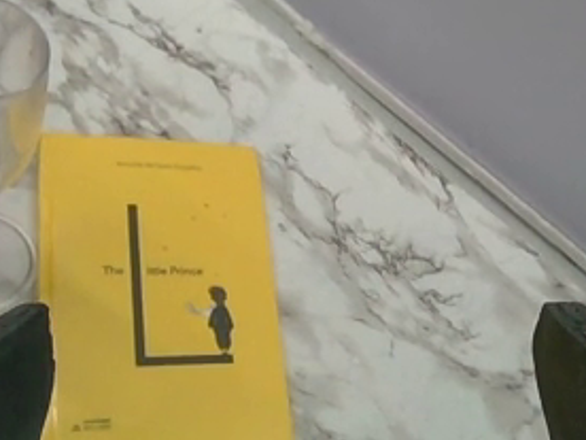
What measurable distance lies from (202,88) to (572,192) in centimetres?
30.3

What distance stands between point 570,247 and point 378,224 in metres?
0.17

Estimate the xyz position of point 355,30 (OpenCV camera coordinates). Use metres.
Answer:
(0.052, -0.155, 0.685)

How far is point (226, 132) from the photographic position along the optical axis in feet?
2.03

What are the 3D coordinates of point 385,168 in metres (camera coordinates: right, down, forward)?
(0.073, -0.040, 0.653)

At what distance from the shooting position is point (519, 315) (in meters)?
0.63

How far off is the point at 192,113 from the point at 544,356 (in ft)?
1.64

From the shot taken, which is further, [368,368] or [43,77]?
[368,368]

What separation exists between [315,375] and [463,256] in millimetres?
162

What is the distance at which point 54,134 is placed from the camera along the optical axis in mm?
560

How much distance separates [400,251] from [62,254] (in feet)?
0.79

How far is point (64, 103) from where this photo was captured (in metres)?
0.59

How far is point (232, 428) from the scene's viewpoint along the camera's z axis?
0.50 meters

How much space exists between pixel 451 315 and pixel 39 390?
1.620ft

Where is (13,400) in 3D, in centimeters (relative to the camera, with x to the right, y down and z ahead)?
(-4.3, 2.8, 13.1)

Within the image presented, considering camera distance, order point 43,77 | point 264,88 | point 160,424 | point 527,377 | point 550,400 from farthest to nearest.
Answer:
point 264,88 > point 527,377 > point 160,424 > point 43,77 > point 550,400

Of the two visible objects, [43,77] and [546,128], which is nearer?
[43,77]

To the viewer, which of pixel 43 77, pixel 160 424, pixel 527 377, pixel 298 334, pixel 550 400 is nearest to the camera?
pixel 550 400

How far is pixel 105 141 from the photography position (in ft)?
1.86

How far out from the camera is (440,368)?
1.916 feet

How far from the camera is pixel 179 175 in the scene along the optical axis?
572 millimetres

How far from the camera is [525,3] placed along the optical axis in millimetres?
578

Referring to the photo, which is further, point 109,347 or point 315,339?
point 315,339
